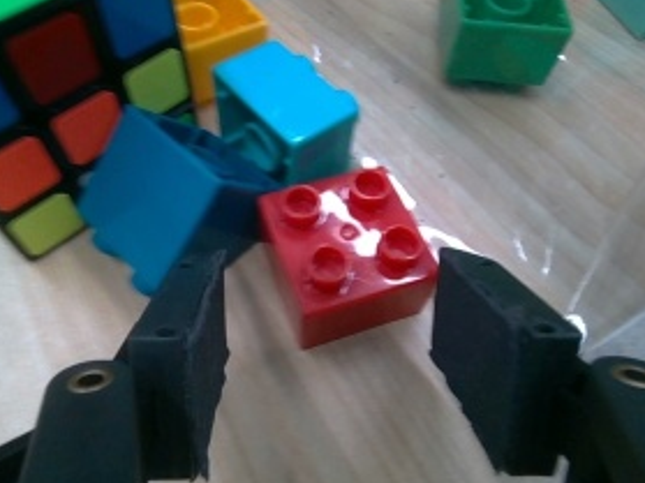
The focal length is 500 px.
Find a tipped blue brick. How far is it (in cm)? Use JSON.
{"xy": [158, 199], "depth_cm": 10.7}
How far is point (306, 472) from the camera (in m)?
0.103
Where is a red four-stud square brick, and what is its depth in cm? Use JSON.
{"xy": [350, 257], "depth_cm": 10.2}
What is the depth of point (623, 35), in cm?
17.9
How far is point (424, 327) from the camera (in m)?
0.120
